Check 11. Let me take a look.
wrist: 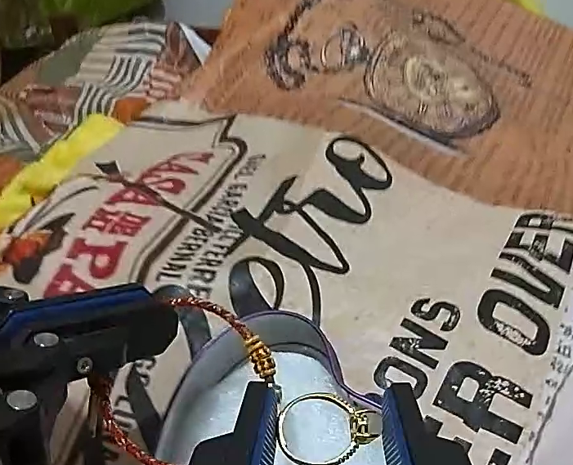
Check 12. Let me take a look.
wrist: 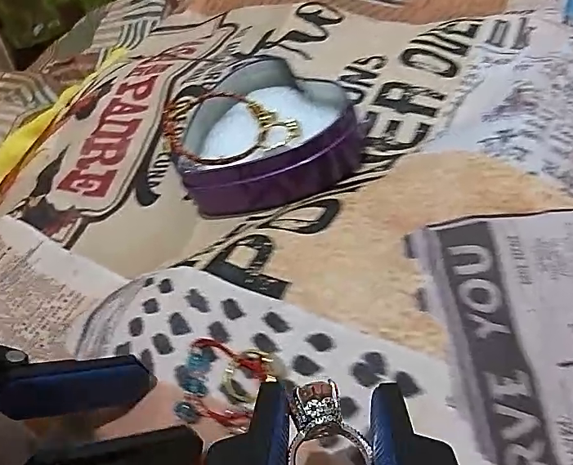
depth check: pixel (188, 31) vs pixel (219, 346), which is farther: Between pixel (219, 346) and pixel (188, 31), the one that lies farther from the camera is pixel (188, 31).
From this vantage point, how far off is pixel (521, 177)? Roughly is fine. Pixel (521, 177) is at a depth of 22 cm.
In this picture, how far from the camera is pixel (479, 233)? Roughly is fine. Relative to the camera, pixel (479, 233) sits at a depth of 20 cm.
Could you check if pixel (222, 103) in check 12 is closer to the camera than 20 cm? No.
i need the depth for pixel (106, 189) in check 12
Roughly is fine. From where the picture was taken, pixel (106, 189) in check 12 is about 33 cm away.
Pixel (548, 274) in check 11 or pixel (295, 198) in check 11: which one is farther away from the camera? Between pixel (548, 274) in check 11 and pixel (295, 198) in check 11, the one lying at greater depth is pixel (295, 198) in check 11.
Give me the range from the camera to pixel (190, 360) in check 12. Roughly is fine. The camera's distance to pixel (190, 360) in check 12 comes out to 19 cm.
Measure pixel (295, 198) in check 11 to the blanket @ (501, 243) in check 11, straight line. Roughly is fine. Taking depth into account, pixel (295, 198) in check 11 and the blanket @ (501, 243) in check 11 are 13 cm apart.
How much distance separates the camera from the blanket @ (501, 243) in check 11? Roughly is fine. The distance between the lens and the blanket @ (501, 243) in check 11 is 27 cm.
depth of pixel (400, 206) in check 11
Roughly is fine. The range from the camera to pixel (400, 206) in check 11 is 31 cm.
